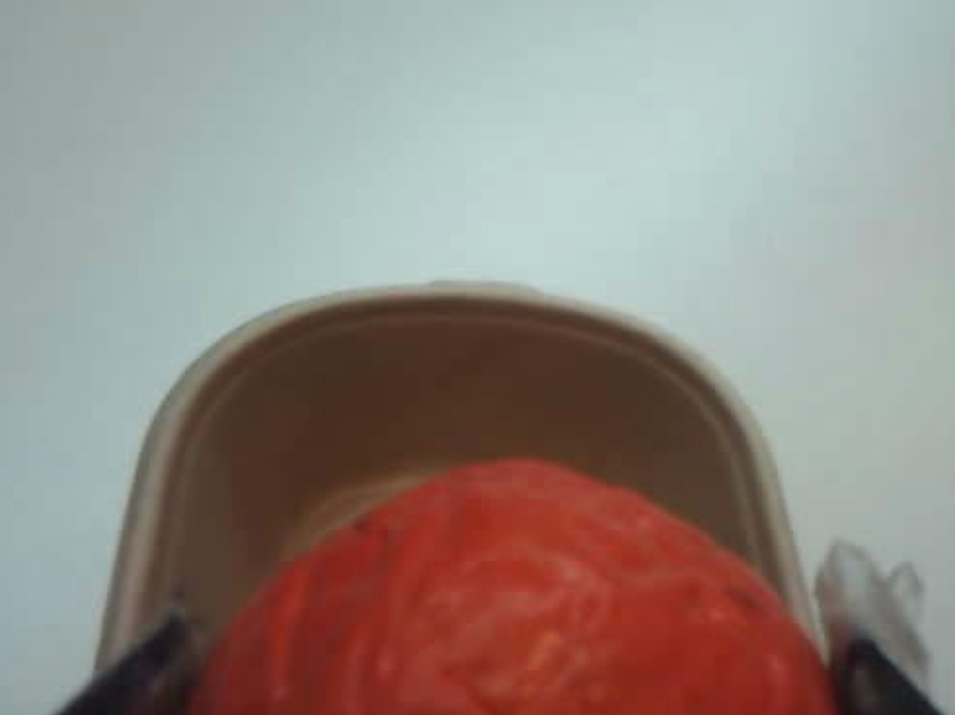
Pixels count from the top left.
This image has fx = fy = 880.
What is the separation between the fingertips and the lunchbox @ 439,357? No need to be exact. 10 centimetres
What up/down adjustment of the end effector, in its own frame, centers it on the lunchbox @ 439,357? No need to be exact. 2 centimetres down
